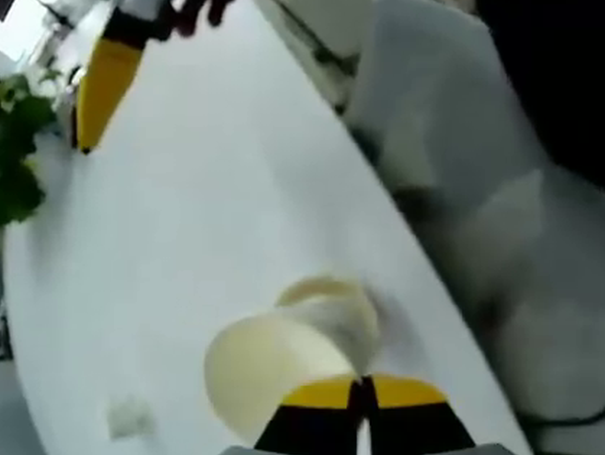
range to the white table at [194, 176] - 383 millimeters
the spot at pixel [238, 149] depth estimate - 365 millimeters
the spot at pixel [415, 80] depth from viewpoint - 217 millimeters
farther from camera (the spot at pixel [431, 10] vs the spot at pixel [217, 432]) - the spot at pixel [217, 432]
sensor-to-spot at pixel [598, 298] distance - 123 millimeters
